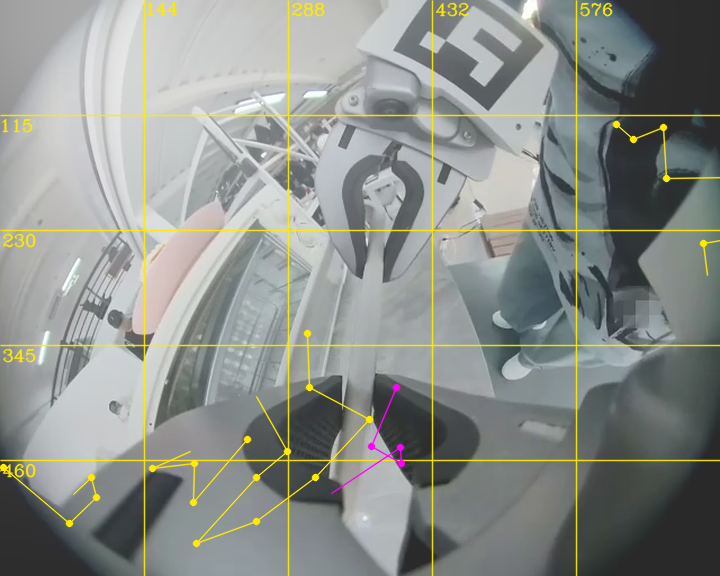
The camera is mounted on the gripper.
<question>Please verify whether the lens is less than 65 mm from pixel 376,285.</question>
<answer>No.</answer>
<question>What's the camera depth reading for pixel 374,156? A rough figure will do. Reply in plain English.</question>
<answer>I'd estimate 94 mm.</answer>
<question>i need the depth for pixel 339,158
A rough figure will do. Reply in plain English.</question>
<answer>I'd say 96 mm.</answer>
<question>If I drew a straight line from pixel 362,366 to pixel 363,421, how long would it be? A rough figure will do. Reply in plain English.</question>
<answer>Roughly 38 mm.</answer>
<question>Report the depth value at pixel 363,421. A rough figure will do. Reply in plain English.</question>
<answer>That's 95 mm.</answer>
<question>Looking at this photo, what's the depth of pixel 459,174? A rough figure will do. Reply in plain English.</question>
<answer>Close to 87 mm.</answer>
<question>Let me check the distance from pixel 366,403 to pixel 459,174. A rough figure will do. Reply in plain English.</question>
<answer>Roughly 158 mm.</answer>
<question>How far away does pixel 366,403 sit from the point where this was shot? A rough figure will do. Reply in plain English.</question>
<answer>98 mm, roughly.</answer>
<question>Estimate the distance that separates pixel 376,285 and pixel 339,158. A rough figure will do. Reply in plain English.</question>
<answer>Around 91 mm.</answer>
